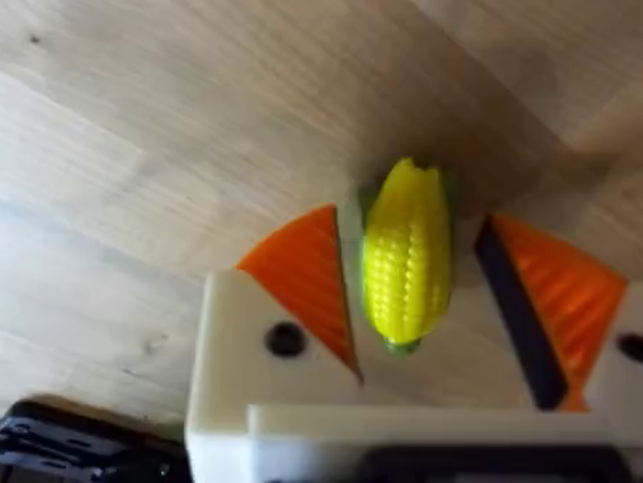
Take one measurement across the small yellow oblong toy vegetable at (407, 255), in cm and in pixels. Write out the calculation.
Actual size ≈ 3.3 cm
Endpoints: (362, 255), (449, 255)
Size in the image = 449 - 362 = 87 px
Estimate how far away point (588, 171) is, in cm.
19.3
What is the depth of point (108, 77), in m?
0.168
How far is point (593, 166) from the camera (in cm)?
19.2
